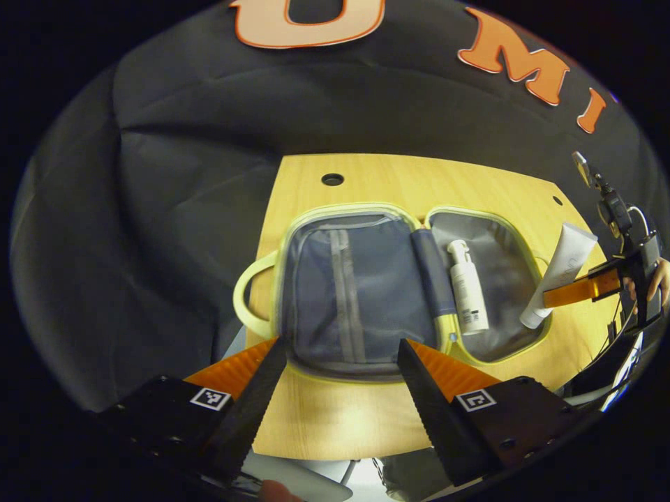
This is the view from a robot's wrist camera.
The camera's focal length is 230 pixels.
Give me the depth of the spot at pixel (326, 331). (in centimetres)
Roughly 28.7 cm.
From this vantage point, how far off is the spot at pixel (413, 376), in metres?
Maybe 0.105 m.
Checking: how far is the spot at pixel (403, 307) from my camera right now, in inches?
Close to 11.7 in.
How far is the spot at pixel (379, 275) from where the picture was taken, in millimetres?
The spot at pixel (379, 275) sits about 337 mm away.
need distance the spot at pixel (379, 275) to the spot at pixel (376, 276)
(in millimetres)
Around 4 mm.
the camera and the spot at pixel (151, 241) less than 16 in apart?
no
